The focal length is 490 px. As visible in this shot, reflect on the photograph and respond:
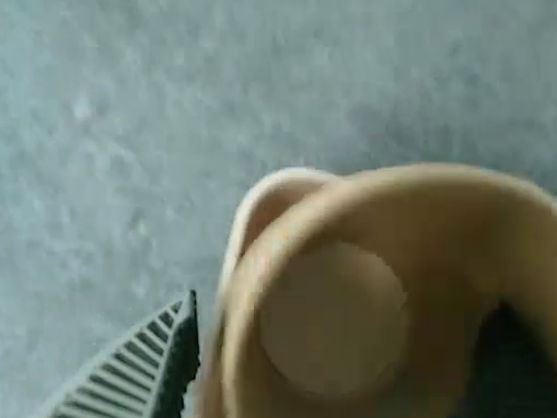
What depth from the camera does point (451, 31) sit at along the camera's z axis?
0.292 metres

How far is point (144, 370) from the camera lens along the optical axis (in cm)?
9.5

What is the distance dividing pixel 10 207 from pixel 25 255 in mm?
30

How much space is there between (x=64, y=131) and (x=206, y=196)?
93 millimetres

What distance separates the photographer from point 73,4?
293 mm

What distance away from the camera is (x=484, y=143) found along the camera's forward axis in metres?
0.285

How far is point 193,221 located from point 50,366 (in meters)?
0.115

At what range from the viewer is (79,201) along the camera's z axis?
0.283 meters

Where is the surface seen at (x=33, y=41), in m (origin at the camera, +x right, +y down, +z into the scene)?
(-0.146, -0.100, 0.291)

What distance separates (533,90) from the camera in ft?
0.953

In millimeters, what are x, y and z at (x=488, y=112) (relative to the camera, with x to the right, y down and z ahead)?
(118, -54, 287)

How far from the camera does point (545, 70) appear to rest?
0.959 feet

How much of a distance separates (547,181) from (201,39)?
0.688 ft

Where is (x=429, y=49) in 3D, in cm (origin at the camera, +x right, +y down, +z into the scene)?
(8.6, -9.0, 29.0)

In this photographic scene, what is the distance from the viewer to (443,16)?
293 millimetres

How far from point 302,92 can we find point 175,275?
12.7 cm

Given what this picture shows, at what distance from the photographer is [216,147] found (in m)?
0.282

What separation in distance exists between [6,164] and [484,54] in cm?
28.4
